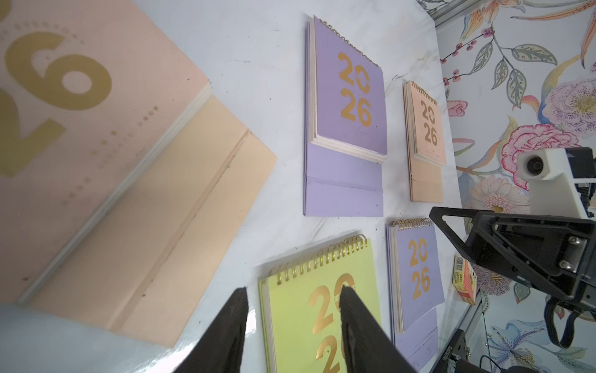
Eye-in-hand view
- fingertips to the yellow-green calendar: 0.10 m.
